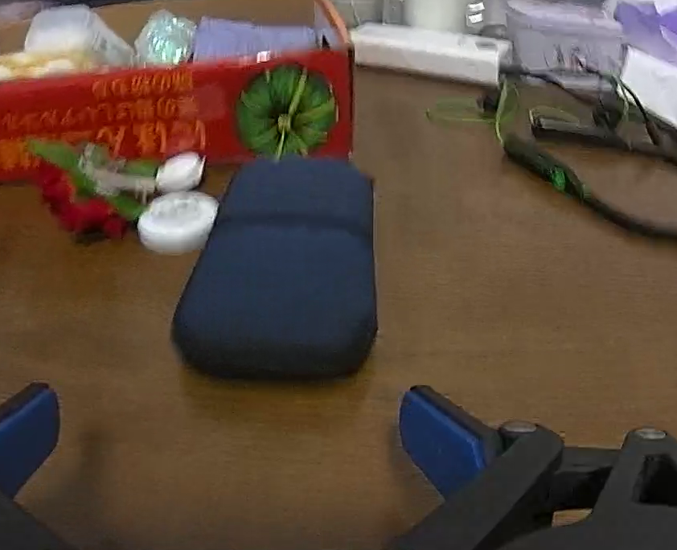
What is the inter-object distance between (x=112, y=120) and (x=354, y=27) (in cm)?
34.8

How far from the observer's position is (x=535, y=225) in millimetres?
302

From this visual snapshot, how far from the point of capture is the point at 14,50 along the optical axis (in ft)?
1.593

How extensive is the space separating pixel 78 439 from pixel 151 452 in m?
0.027

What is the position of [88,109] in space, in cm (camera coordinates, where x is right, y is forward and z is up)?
(-14.2, 31.4, 9.6)

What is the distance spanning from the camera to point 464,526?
6.8 cm

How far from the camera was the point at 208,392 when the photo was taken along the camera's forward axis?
0.677 ft

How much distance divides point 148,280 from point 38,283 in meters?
0.054

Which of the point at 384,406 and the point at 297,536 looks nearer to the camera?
the point at 297,536

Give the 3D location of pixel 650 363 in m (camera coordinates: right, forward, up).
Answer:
(0.129, 0.219, -0.036)

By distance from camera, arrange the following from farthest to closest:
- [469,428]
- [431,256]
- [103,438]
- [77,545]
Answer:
[431,256], [103,438], [77,545], [469,428]

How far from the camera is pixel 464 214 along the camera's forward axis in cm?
31.1

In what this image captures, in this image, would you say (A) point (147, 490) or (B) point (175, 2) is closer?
(A) point (147, 490)

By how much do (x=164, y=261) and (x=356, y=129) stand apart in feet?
0.611

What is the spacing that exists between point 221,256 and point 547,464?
172mm

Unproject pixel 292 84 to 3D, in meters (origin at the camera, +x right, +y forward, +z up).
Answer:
(-0.024, 0.319, 0.105)

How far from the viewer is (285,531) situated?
0.163 metres

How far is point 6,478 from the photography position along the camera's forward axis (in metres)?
0.092

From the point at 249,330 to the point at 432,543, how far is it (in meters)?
0.143

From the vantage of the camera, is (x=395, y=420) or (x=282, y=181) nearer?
(x=395, y=420)

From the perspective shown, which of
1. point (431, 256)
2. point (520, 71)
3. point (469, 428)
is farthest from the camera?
point (520, 71)

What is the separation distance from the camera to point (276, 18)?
502 mm

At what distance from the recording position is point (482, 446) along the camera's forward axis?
10.3 cm
